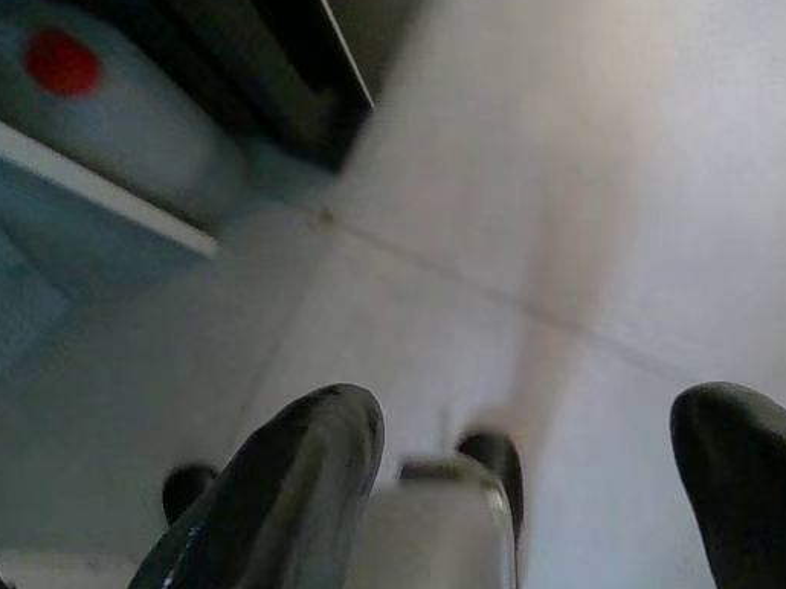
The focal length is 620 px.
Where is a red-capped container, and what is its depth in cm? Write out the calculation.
Location: (83, 83)
Edge pixels: (81, 161), (141, 52)
Size in pixels = sqrt((141 - 81)^2 + (161 - 52)^2) = 124 px
True size ≈ 9.7 cm
Distance = focal length * true size / size in pixels = 620 * 9.7 / 124 = 48.5 cm
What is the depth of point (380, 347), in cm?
64.0
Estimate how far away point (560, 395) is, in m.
0.62
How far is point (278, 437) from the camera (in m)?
0.08
